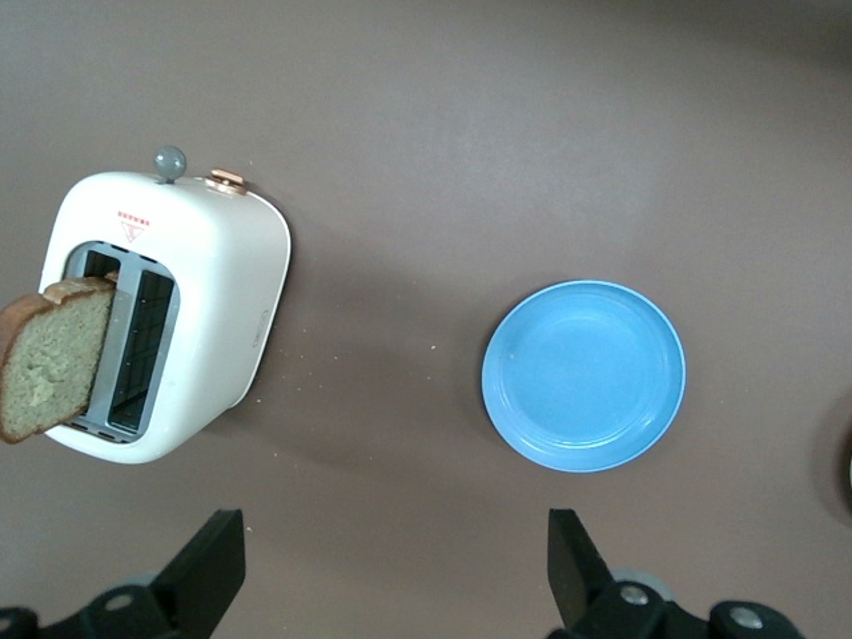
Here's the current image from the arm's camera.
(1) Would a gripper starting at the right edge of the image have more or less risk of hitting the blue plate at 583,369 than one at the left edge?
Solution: more
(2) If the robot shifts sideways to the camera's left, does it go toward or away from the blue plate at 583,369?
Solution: away from
